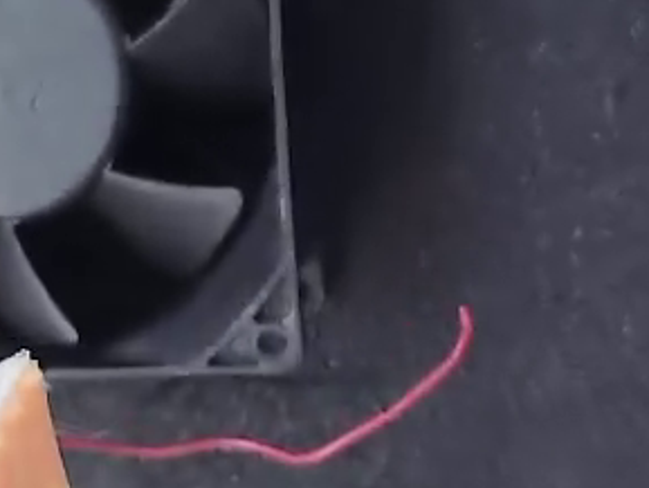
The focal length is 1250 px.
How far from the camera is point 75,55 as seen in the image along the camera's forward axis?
18.3cm

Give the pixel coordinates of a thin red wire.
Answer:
(306,457)

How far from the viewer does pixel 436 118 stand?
0.208 m

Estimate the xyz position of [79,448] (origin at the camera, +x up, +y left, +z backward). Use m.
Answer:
(-0.039, 0.048, -0.228)

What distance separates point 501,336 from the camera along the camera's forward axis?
0.702 ft

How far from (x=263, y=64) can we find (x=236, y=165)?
0.016 meters

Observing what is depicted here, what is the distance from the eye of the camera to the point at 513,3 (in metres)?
0.204

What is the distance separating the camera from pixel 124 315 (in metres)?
0.196

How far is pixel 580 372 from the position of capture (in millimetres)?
214

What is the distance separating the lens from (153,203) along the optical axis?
19.0 cm

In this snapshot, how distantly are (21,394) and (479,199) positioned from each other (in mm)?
106

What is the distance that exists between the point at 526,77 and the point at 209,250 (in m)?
0.061

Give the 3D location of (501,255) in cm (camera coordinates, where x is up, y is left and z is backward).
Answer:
(-0.2, -3.0, -21.1)

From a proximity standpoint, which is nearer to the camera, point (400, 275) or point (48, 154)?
point (48, 154)

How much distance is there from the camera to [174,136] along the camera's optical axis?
0.625 feet

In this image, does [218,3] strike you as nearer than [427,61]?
Yes

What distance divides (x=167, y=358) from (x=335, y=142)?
0.159ft
